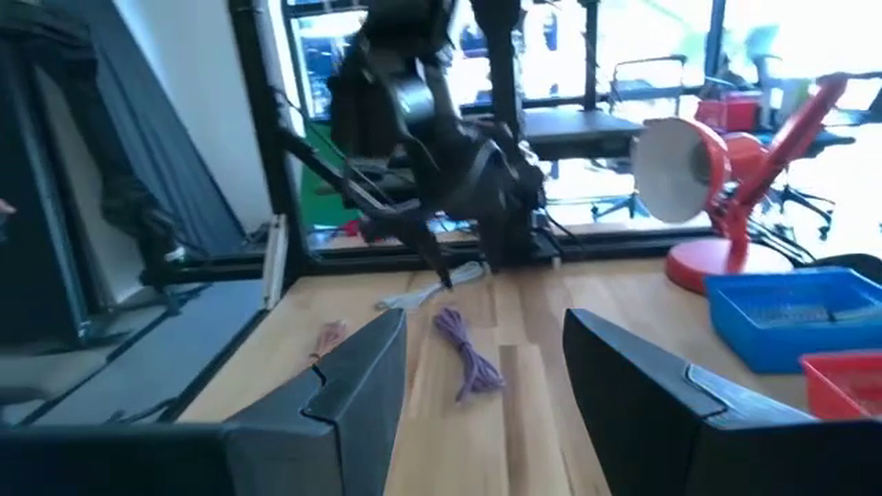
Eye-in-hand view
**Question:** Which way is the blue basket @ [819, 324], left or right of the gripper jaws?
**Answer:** right

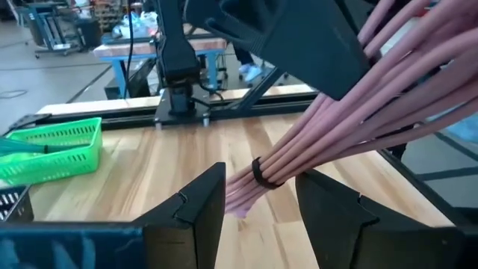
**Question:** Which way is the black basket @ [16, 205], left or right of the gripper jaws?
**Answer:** left

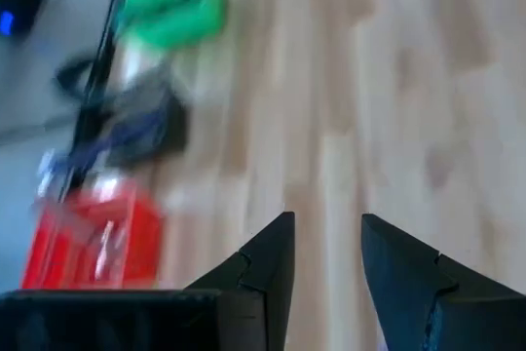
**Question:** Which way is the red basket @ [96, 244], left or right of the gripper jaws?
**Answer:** left

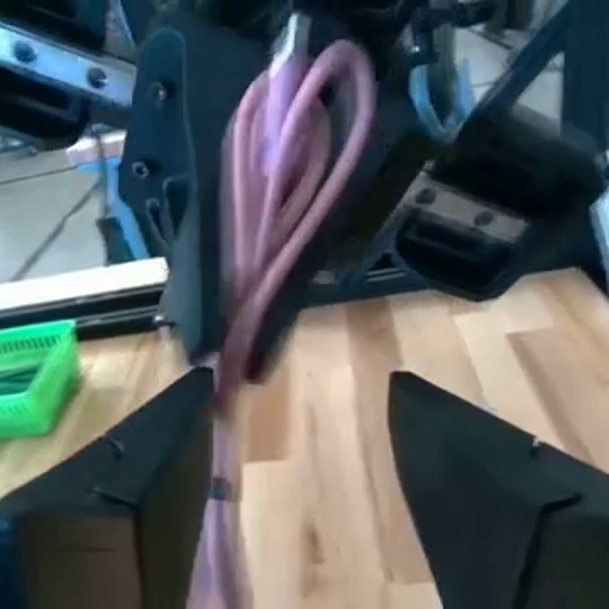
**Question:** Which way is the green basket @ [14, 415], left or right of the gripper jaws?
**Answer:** left

